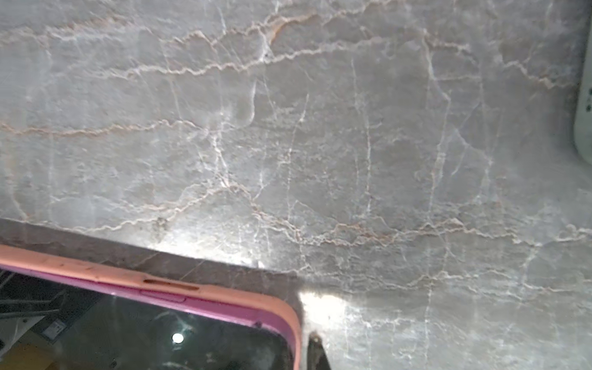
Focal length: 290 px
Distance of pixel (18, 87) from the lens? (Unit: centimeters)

That's 11.1 cm.

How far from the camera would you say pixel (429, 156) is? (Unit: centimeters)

I'd say 10.0 cm.

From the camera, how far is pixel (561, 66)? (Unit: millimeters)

Roughly 91 mm.

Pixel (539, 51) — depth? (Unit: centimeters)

It's about 9.1 cm away.

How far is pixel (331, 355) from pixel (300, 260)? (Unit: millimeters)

It's about 42 mm.

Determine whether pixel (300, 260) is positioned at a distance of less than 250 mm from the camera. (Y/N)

Y

